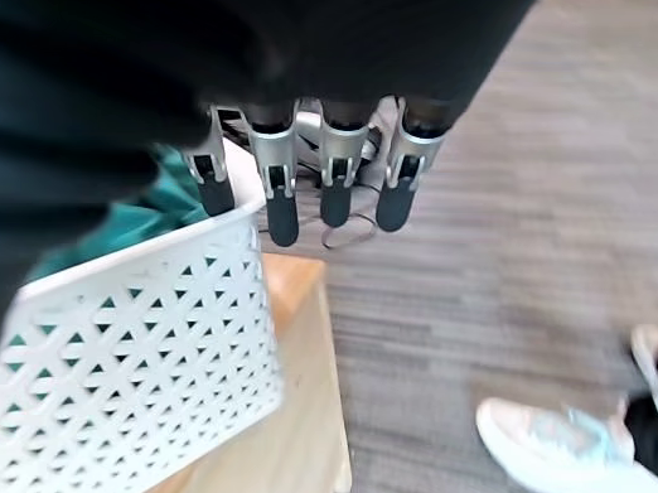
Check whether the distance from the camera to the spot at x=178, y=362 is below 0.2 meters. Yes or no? Yes.
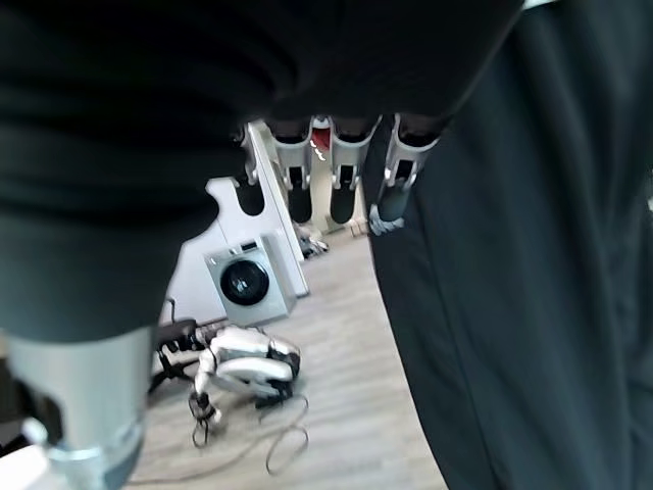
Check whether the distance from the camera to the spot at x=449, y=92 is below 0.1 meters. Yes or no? Yes.
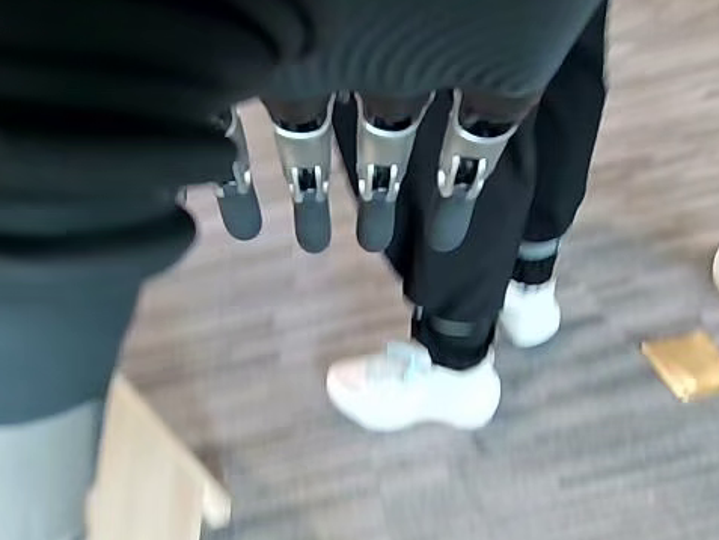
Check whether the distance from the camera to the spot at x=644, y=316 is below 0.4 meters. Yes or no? No.
